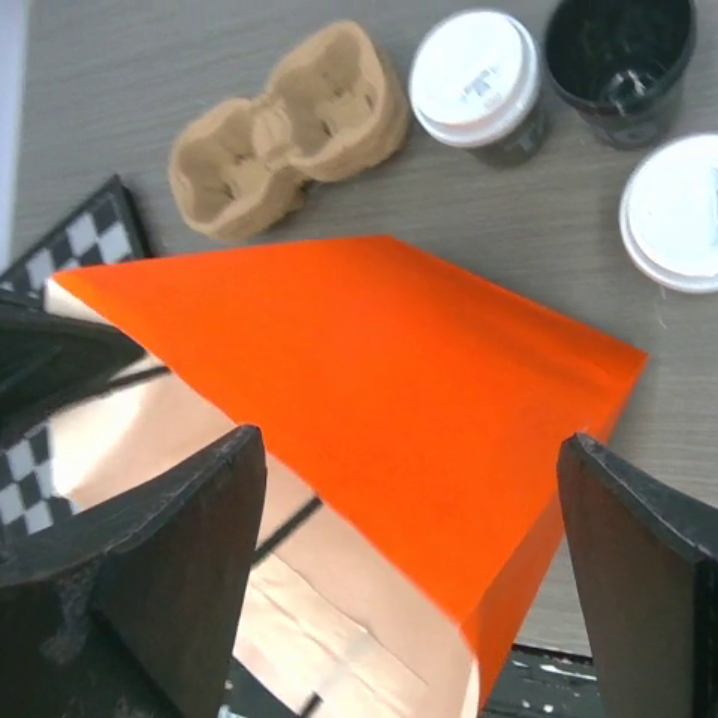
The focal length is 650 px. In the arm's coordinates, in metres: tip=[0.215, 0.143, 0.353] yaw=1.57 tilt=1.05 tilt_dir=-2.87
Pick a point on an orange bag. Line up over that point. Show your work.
Orange bag: pixel (415, 382)
Spot straight below the gripper: (619, 444)
Gap right in the image ≈ -0.061 m
Gap up in the image ≈ 0.028 m
Image right, in the arm's axes = (cos(yaw), sin(yaw)) = (cos(1.57), sin(1.57)) = (0.001, 1.000)
Image up, in the arm's axes = (-sin(yaw), cos(yaw)) = (-1.000, 0.001)
Move = gap right × image right + gap up × image up = -0.061 × (0.001, 1.000) + 0.028 × (-1.000, 0.001) = (-0.028, -0.061) m
Goal = tip + move = (0.215, 0.143) + (-0.028, -0.061) = (0.187, 0.082) m
Length of the move = √((-0.028)² + (-0.061)²) = 0.067 m
Lined up to begin with (within 0.02 m)? 0.067 ≥ 0.02, so no
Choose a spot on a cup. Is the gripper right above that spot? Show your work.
Cup: pixel (618, 41)
Spot straight below the gripper: (619, 444)
Gap right in the image ≈ 0.017 m
Gap up in the image ≈ 0.270 m
Image right, in the arm's axes = (cos(yaw), sin(yaw)) = (cos(1.57), sin(1.57)) = (0.001, 1.000)
Image up, in the arm's axes = (-sin(yaw), cos(yaw)) = (-1.000, 0.001)
Move = gap right × image right + gap up × image up = 0.017 × (0.001, 1.000) + 0.270 × (-1.000, 0.001) = (-0.270, 0.017) m
Goal = tip + move = (0.215, 0.143) + (-0.270, 0.017) = (-0.055, 0.160) m
Length of the move = √((-0.270)² + 0.017²) = 0.271 m
Lined up (within 0.02 m)? 0.271 ≥ 0.02, so no
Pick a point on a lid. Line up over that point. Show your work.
Lid: pixel (706, 202)
Spot straight below the gripper: (619, 444)
Gap right in the image ≈ 0.066 m
Gap up in the image ≈ 0.132 m
Image right, in the arm's axes = (cos(yaw), sin(yaw)) = (cos(1.57), sin(1.57)) = (0.001, 1.000)
Image up, in the arm's axes = (-sin(yaw), cos(yaw)) = (-1.000, 0.001)
Move = gap right × image right + gap up × image up = 0.066 × (0.001, 1.000) + 0.132 × (-1.000, 0.001) = (-0.132, 0.066) m
Goal = tip + move = (0.215, 0.143) + (-0.132, 0.066) = (0.083, 0.209) m
Length of the move = √((-0.132)² + 0.066²) = 0.148 m
Lined up to begin with (within 0.02 m)? 0.148 ≥ 0.02, so no
